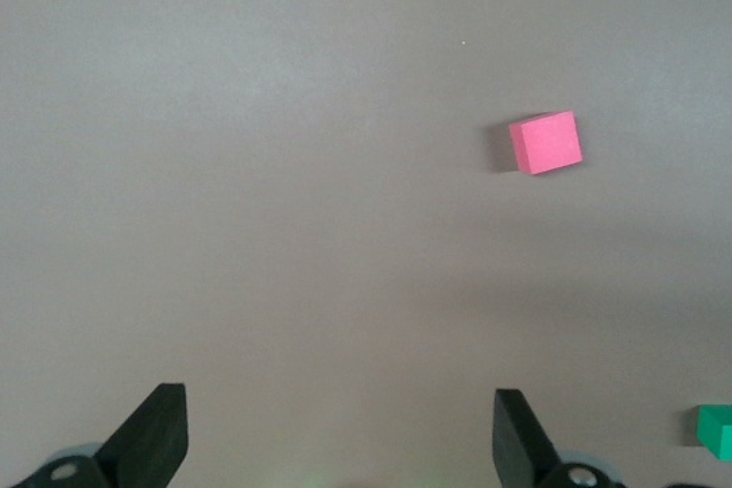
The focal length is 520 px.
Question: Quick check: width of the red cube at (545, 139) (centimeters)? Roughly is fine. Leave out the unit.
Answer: 7

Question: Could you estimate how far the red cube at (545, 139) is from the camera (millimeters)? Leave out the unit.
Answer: 591

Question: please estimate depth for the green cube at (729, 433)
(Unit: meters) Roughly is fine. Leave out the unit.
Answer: 0.65

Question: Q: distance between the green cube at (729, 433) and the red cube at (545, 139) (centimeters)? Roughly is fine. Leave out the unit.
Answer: 45

